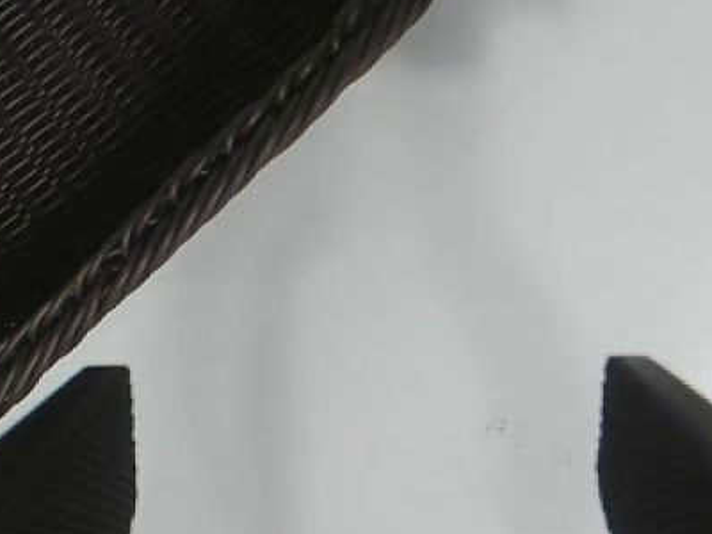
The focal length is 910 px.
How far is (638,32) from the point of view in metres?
0.324

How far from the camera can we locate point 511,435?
343 mm

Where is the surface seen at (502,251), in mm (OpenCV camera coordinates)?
(55, -6, 340)

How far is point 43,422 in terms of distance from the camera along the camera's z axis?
10.2cm

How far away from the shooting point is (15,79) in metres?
0.381

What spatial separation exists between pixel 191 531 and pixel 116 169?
148mm

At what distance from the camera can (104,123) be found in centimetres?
37.1

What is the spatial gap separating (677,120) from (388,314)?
12.7cm

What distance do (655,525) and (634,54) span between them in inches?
9.87

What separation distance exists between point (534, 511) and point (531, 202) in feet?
0.370

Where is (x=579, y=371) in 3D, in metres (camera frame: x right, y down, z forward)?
(0.081, 0.037, 0.336)

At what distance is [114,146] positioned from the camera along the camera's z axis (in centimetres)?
36.8

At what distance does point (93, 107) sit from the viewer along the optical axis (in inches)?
14.65

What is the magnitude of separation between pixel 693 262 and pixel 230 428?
7.34 inches

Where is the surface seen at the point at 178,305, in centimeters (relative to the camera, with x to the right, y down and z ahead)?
(-7.2, 1.5, 37.3)

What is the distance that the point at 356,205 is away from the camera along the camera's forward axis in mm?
353

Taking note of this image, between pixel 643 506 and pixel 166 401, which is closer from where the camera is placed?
pixel 643 506

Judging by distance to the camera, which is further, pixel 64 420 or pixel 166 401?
pixel 166 401

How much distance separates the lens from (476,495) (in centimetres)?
34.7

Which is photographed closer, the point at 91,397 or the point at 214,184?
the point at 91,397

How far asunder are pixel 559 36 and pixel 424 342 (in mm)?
125
